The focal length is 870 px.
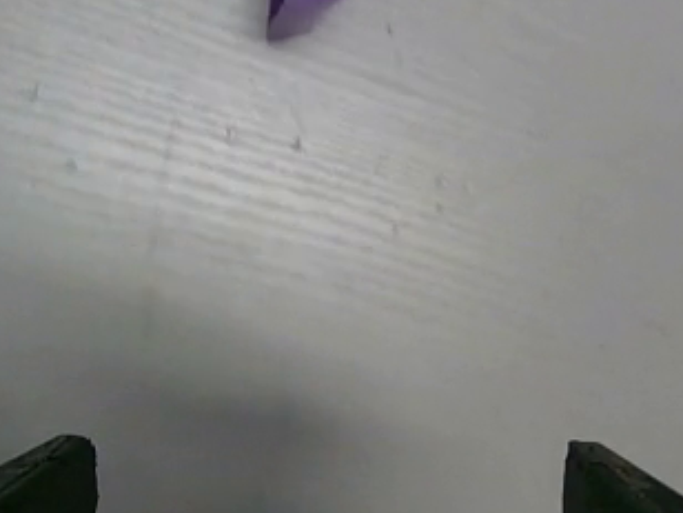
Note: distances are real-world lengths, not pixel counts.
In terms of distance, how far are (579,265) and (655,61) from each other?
0.064m

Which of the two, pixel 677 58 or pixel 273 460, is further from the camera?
pixel 677 58

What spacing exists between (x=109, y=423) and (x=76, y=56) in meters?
0.095

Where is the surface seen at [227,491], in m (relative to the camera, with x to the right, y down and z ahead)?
(-0.032, 0.065, 0.237)

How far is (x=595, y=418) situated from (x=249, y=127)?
134 millimetres

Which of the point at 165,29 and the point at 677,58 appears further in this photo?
the point at 677,58

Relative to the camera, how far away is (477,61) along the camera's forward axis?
0.252m

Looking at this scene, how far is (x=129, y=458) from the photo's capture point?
0.232m

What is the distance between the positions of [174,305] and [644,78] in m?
0.152

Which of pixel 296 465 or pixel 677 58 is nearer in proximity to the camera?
pixel 296 465

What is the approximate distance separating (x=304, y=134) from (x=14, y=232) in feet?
0.262

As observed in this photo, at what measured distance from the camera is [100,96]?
23.0 centimetres

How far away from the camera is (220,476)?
9.33 inches

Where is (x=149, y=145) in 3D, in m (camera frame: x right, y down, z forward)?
(-0.050, -0.028, 0.233)

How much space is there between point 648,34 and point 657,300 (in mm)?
79

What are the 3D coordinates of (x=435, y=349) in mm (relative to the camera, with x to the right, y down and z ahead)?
(27, 27, 250)

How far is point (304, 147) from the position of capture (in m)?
0.242

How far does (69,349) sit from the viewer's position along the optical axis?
22.8 cm

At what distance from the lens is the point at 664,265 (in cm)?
26.5

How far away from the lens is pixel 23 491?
0.117m

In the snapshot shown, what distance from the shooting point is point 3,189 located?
0.225m
